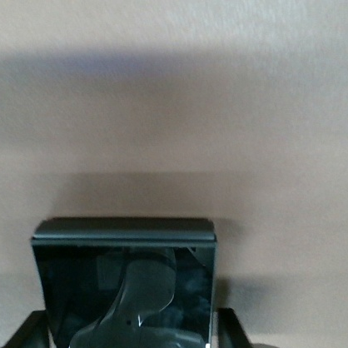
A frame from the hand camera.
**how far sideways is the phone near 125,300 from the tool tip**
0.1 cm left.

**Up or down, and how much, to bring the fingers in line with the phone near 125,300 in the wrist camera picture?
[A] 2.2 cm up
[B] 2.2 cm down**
A

